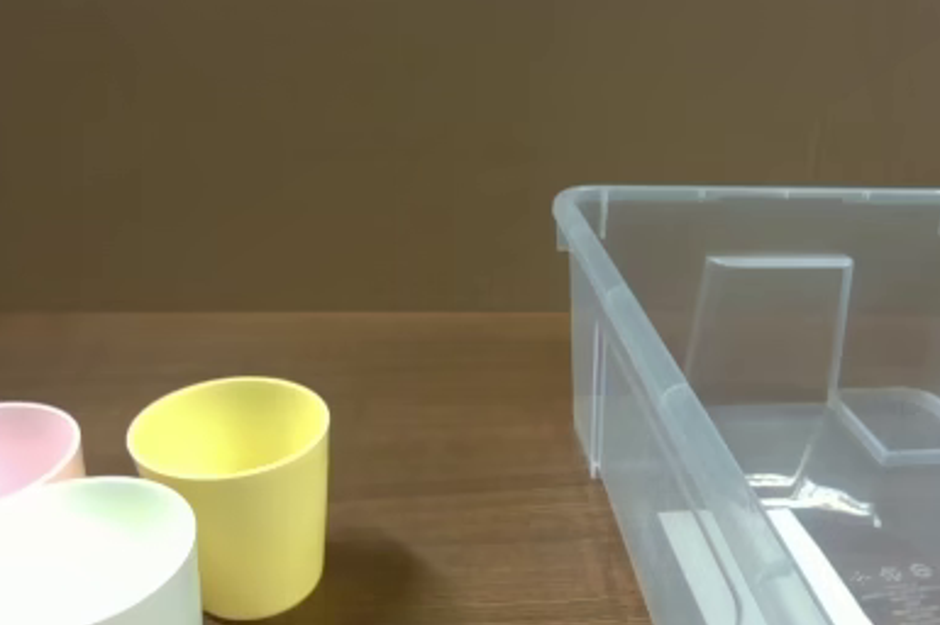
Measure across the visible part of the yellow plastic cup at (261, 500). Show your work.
Physical size ~ 10.1 cm
Endpoints: (205, 382), (307, 596)
Size in the image = sqrt((307 - 205)**2 + (596 - 382)**2) = 237 px
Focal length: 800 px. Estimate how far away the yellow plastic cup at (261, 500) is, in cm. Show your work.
Distance from the camera = focal length * physical size / size in the image = 800 * 10.1 / 237 = 34.1 cm
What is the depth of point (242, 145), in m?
0.541
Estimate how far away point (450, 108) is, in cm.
54.1
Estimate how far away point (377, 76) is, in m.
0.525
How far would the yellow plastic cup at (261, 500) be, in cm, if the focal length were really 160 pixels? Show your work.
Distance from the camera = focal length * physical size / size in the image = 160 * 10.1 / 237 = 6.8 cm
